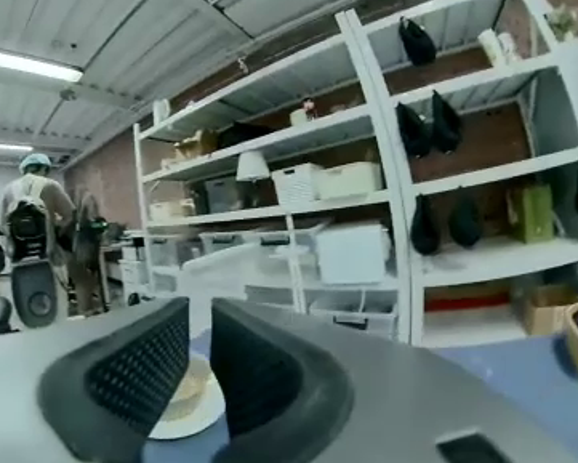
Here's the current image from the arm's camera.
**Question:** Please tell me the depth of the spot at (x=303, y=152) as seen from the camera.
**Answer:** 187.7 cm from the camera.

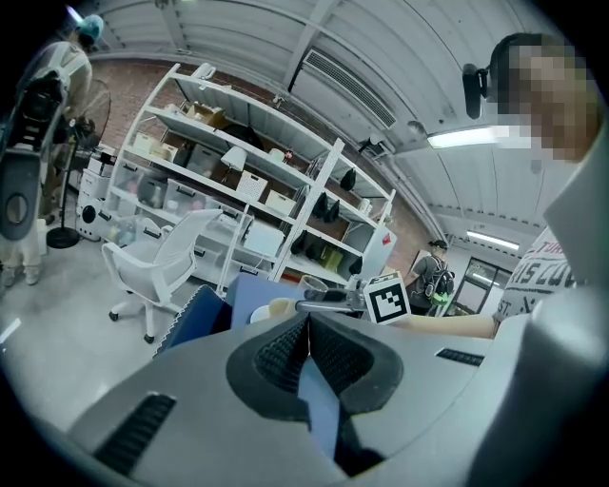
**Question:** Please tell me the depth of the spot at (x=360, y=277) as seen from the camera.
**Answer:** 192.2 cm from the camera.

